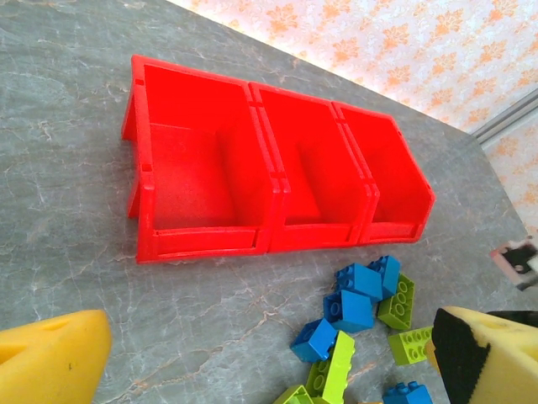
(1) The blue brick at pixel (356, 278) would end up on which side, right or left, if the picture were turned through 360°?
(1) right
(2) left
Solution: (1)
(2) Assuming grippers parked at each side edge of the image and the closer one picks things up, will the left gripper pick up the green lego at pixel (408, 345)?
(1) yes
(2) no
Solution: (2)
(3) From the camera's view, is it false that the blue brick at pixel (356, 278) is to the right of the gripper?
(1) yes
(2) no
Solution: (2)
